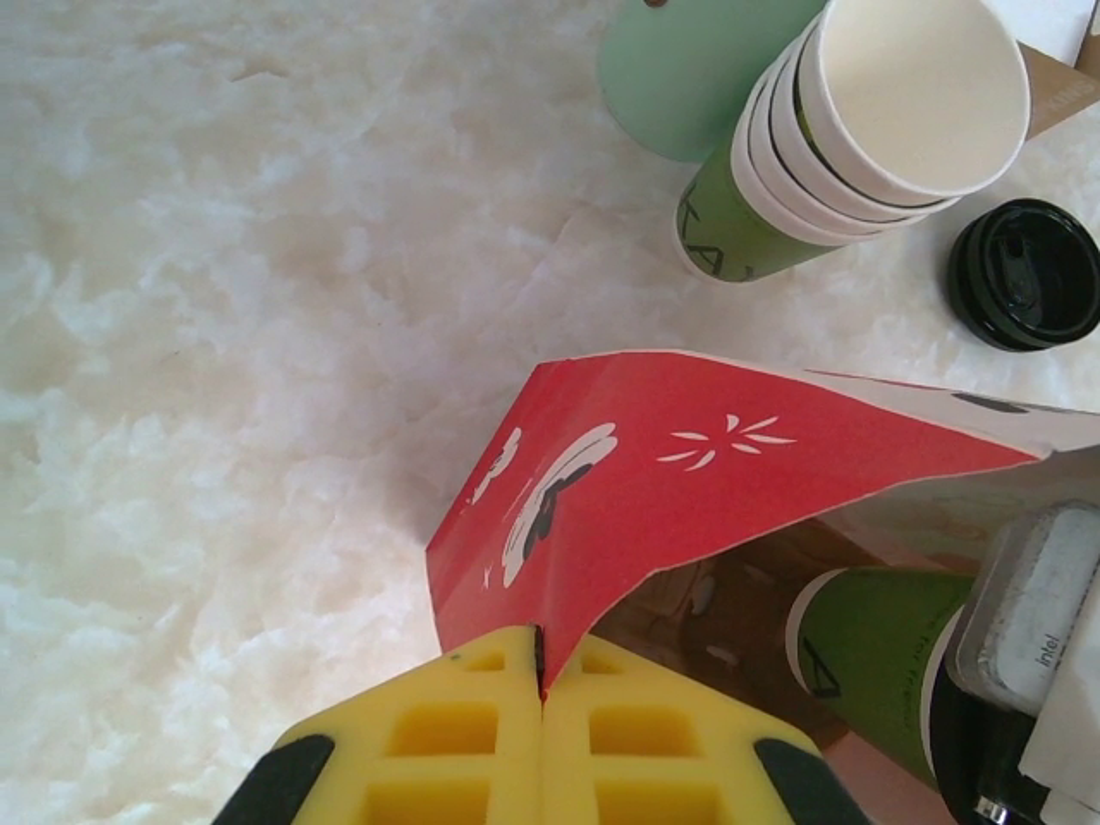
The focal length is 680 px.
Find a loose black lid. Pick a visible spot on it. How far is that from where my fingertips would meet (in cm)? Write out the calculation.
Where the fingertips would meet: pixel (544, 665), depth ≈ 9.4 cm
Loose black lid: pixel (1028, 272), depth ≈ 40.8 cm
Ahead = object depth - fingertip depth = 40.8 - 9.4 = 31.4 cm
Right of the fingertips ≈ 29.8 cm
Down from the fingertips ≈ -12.3 cm
Straight-line distance = √(ahead² + right² + down²) = √(31.4² + 29.8² + (-12.3)²) = 45.0 cm
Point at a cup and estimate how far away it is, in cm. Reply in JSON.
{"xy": [877, 652], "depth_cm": 22.5}
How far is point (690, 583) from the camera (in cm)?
33.8
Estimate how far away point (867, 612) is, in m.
0.239
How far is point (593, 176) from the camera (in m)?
0.378
